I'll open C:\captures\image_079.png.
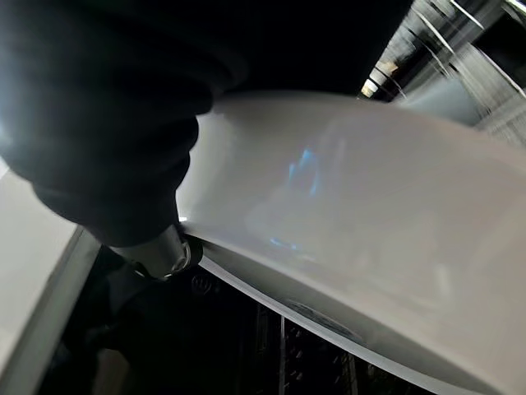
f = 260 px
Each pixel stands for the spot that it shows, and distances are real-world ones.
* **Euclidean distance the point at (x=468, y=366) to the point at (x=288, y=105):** 8.6 cm.
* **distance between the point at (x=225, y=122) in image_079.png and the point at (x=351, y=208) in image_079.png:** 4.7 cm.
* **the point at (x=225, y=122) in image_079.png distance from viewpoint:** 8.4 cm.
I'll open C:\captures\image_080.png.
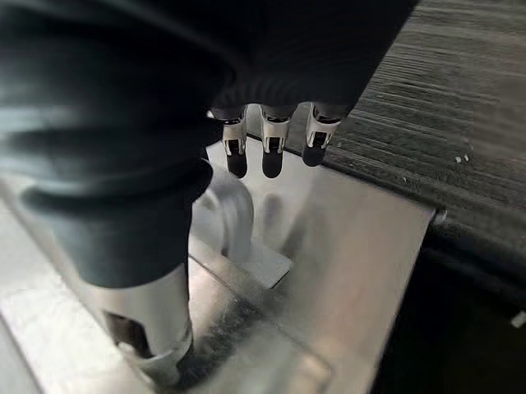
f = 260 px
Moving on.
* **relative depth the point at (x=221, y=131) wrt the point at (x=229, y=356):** -4.8 cm.
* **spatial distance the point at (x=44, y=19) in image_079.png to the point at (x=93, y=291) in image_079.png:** 12.4 cm.
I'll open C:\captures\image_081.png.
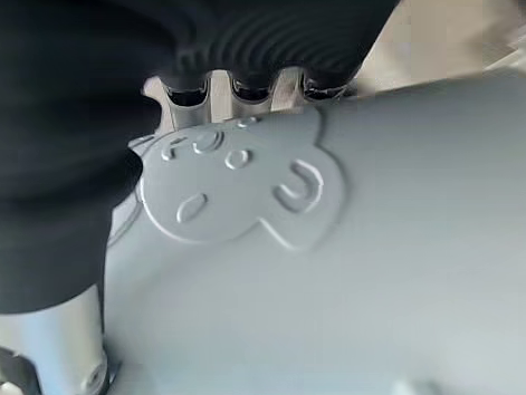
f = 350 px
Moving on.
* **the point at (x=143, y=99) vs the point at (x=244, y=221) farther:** The point at (x=244, y=221).
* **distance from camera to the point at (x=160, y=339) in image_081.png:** 8.6 cm.
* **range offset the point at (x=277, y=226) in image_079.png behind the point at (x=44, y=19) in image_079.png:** 4.4 cm.
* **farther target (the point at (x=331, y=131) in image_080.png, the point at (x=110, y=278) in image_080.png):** The point at (x=331, y=131) in image_080.png.
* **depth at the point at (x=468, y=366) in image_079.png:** 6.5 cm.
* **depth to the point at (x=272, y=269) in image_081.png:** 8.9 cm.
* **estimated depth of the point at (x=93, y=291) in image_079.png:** 13.0 cm.
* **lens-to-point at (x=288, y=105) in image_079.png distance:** 8.2 cm.
